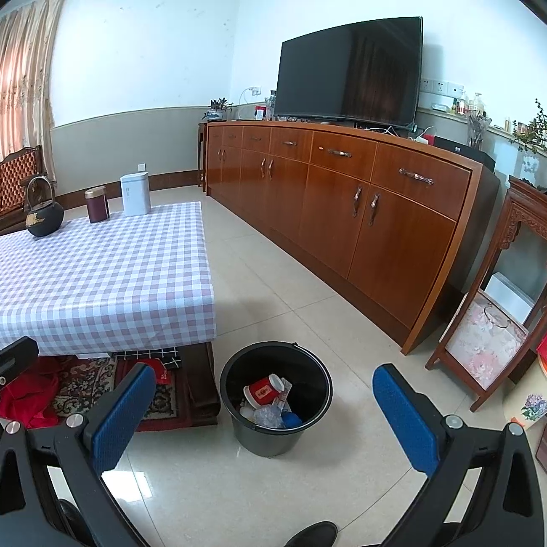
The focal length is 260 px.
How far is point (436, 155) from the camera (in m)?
0.602
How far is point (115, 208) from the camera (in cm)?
212.4
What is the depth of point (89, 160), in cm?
205.2
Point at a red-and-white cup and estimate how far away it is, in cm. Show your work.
Position in the image: (260, 394)
Edge pixels: (247, 400), (283, 382)
Apparent size = √((283 - 247)² + (400 - 382)²) = 40 px
Actual size ≈ 9.7 cm
Depth = focal length × actual size / apparent size = 260 × 9.7 / 40 = 63.0 cm
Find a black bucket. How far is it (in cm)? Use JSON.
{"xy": [309, 399], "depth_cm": 60.9}
